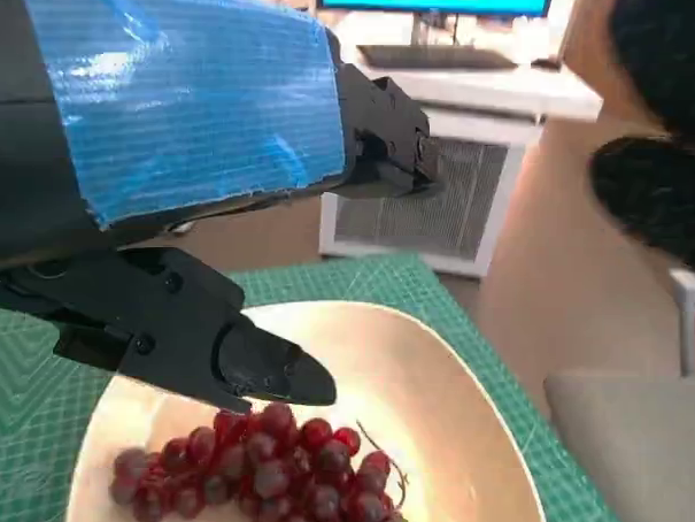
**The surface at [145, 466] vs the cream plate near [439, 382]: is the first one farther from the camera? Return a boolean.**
false

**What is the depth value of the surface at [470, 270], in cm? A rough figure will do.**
I'd estimate 177 cm.

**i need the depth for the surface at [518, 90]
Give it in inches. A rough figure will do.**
The depth is 45 in.

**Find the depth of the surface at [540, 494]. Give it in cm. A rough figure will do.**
I'd say 28 cm.

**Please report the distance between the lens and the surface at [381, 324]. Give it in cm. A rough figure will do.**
It's roughly 33 cm from the lens.

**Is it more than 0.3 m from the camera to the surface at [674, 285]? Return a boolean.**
true

